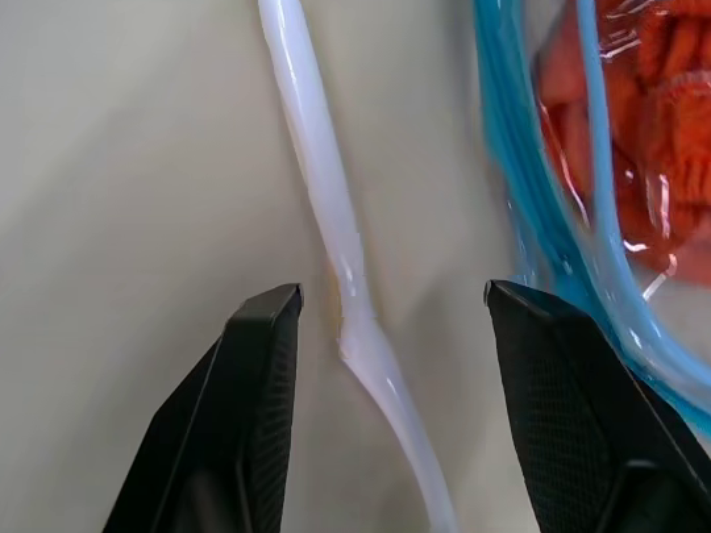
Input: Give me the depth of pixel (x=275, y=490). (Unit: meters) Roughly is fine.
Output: Around 0.07 m
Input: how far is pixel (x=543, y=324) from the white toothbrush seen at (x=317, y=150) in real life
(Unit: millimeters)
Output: Around 57 mm
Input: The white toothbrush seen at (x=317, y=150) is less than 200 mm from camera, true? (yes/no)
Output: Yes
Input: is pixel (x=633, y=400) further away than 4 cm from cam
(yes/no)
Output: Yes
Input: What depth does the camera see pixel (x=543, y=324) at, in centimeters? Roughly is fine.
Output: Around 8 cm
